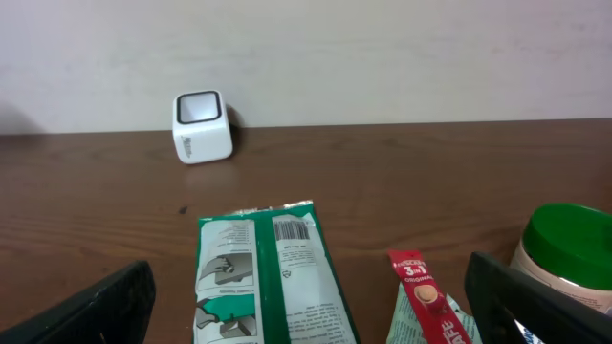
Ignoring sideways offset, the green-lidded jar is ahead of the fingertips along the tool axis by 3.8 in.
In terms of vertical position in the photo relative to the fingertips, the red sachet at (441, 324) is further down.
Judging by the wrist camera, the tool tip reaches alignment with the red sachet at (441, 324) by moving down.
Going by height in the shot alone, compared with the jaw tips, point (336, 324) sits lower.
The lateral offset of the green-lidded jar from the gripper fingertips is 6.9 in right.
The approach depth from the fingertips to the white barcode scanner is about 15.9 in.
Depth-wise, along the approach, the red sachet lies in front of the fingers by 3.3 in.
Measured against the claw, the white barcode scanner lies left.
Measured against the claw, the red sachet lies right.
